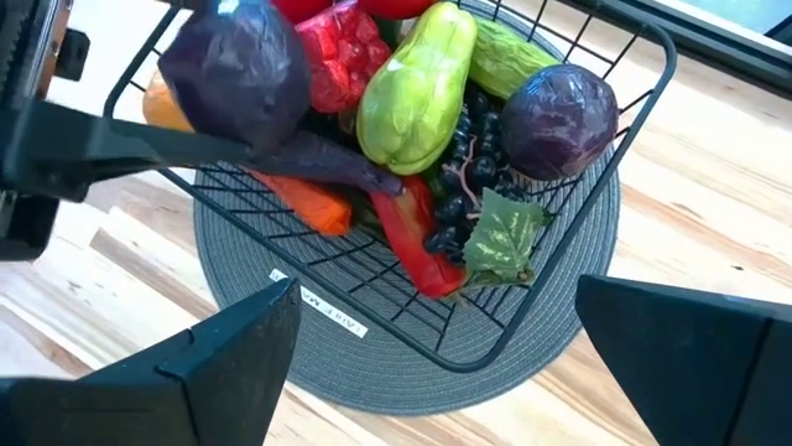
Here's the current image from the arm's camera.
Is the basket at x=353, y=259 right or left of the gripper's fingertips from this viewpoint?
left

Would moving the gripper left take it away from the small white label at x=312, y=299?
no

